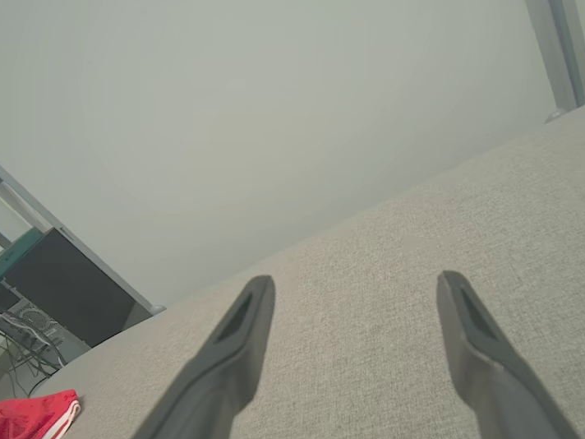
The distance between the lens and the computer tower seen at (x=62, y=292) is fifty inches.
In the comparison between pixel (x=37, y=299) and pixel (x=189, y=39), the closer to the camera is pixel (x=189, y=39).
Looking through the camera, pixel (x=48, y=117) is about twenty-nine inches away.
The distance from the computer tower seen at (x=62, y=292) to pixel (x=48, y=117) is twenty-seven inches.
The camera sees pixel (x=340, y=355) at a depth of eleven inches.
